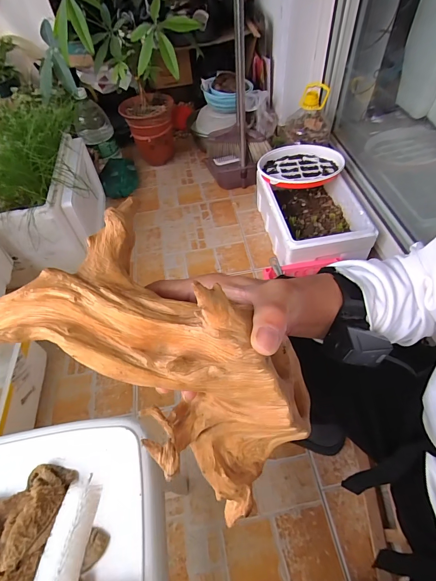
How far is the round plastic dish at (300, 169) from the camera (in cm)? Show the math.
Edge pixels: (257, 165), (345, 165)
Physical size ≈ 30.3 cm
Size in the image = 345 - 257 = 88 px
Focal length ≈ 320 px
Depth = focal length × physical size / size in the image = 320 × 30.3 / 88 = 110.2 cm
